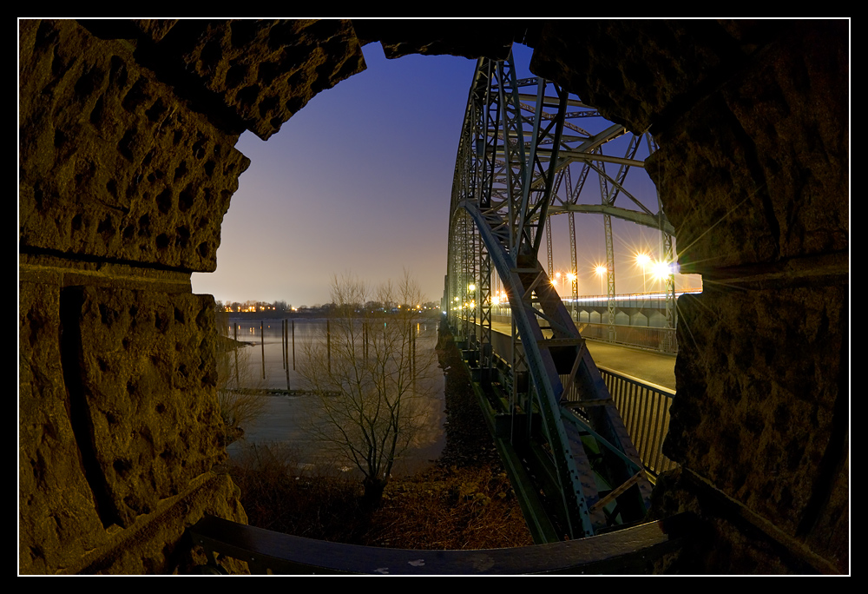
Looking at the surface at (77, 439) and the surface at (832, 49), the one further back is the surface at (77, 439).
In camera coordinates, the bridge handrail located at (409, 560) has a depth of 0.91 meters.
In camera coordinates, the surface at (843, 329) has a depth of 0.73 meters.
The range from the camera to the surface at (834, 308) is 0.74 meters.
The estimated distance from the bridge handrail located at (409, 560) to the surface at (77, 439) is 0.69 meters.
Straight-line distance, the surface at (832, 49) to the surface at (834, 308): 0.42 meters.
